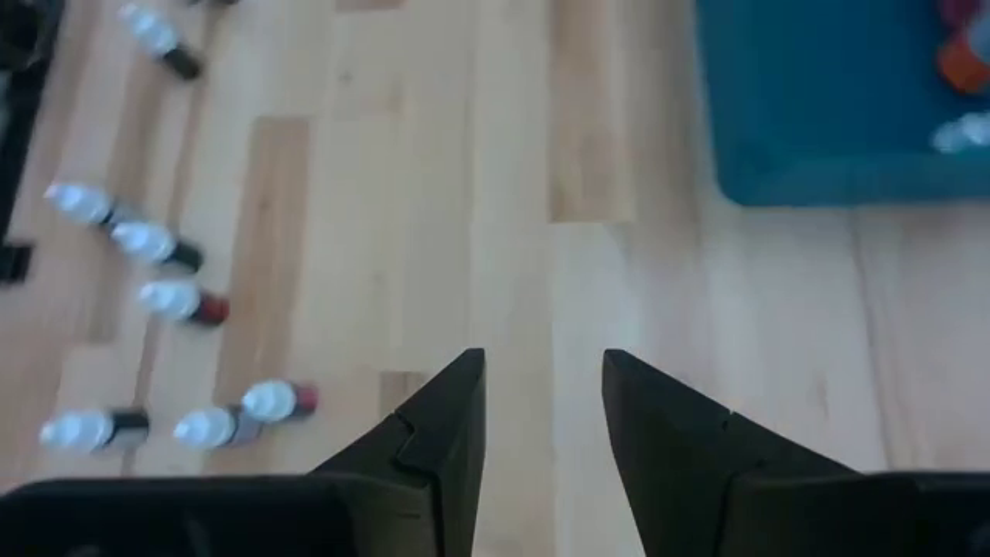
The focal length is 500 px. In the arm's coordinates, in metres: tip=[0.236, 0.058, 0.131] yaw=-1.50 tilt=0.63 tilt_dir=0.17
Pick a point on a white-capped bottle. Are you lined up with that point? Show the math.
White-capped bottle: at (214, 427)
Going straight down, the gripper lands at: (538, 394)
Gap right in the image ≈ -0.143 m
Gap up in the image ≈ -0.016 m
Image right, in the arm's axes = (cos(yaw), sin(yaw)) = (cos(-1.50), sin(-1.50)) = (0.071, -0.997)
Image up, in the arm's axes = (-sin(yaw), cos(yaw)) = (0.997, 0.071)
Move = gap right × image right + gap up × image up = -0.143 × (0.071, -0.997) + (-0.016) × (0.997, 0.071) = (-0.026, 0.141) m
Goal = tip + move = (0.236, 0.058) + (-0.026, 0.141) = (0.210, 0.199) m
Distance to move = √((-0.026)² + 0.141²) = 0.143 m
Lined up (within 0.02 m)? 0.143 ≥ 0.02, so no
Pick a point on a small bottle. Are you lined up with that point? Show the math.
Small bottle: at (280, 401)
Going straight down, the gripper lands at: (538, 394)
Gap right in the image ≈ -0.116 m
Gap up in the image ≈ -0.005 m
Image right, in the arm's axes = (cos(yaw), sin(yaw)) = (cos(-1.50), sin(-1.50)) = (0.071, -0.997)
Image up, in the arm's axes = (-sin(yaw), cos(yaw)) = (0.997, 0.071)
Move = gap right × image right + gap up × image up = -0.116 × (0.071, -0.997) + (-0.005) × (0.997, 0.071) = (-0.013, 0.115) m
Goal = tip + move = (0.236, 0.058) + (-0.013, 0.115) = (0.223, 0.173) m
Distance to move = √((-0.013)² + 0.115²) = 0.116 m
Lined up (within 0.02 m)? 0.116 ≥ 0.02, so no
